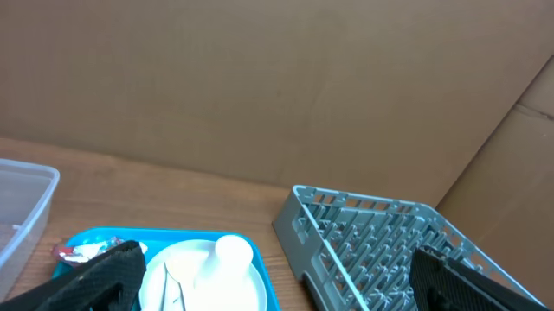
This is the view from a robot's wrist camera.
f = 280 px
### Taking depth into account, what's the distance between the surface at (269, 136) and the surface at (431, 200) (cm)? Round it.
70 centimeters

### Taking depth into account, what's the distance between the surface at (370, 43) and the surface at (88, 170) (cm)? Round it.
68 centimeters

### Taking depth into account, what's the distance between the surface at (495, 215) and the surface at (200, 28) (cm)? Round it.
103 centimeters

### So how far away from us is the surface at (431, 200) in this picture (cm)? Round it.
104 centimeters

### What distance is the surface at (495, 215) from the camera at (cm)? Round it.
90 centimeters

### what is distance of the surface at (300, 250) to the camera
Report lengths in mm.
534 millimeters

